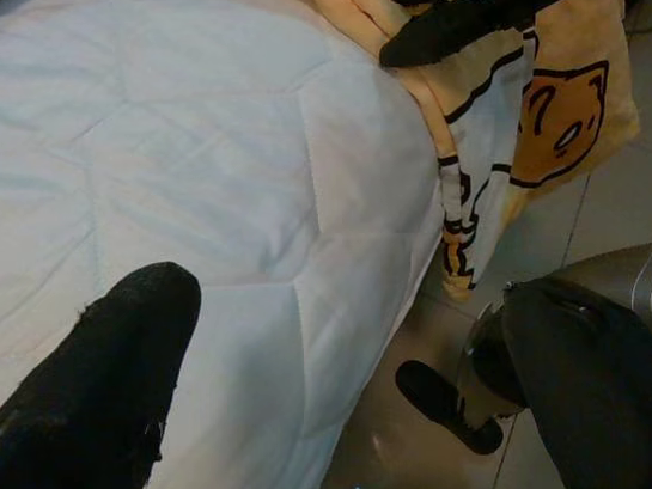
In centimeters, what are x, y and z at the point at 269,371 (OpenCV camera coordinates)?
(-2.7, 6.0, 22.8)

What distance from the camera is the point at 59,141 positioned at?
0.24 meters

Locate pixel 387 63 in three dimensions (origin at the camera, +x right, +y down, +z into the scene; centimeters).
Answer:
(3.5, -10.6, 29.0)

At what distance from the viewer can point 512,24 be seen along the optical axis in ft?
0.80

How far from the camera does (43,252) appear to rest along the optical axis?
216 mm

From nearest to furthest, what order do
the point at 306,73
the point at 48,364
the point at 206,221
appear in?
1. the point at 48,364
2. the point at 206,221
3. the point at 306,73

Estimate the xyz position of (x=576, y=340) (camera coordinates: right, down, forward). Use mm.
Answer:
(40, 15, 79)

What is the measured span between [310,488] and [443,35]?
0.24 m

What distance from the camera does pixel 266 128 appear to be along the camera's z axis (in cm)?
26.3

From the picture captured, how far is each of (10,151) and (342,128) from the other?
0.17 m

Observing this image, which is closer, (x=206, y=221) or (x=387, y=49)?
(x=206, y=221)

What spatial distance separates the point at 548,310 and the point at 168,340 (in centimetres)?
6.7

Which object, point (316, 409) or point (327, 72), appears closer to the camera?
point (316, 409)

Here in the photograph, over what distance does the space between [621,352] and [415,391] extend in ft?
2.46

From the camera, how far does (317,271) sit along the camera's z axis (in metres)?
0.25

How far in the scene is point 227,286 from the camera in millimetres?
228

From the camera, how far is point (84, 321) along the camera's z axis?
0.07 meters

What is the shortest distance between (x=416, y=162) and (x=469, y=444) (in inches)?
24.26

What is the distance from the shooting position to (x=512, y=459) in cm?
77.5

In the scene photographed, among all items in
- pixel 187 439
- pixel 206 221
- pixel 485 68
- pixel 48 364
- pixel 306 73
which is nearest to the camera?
pixel 48 364

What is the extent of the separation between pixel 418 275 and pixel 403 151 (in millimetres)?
91

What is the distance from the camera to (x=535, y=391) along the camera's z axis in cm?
9.0

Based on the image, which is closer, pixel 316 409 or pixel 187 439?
pixel 187 439
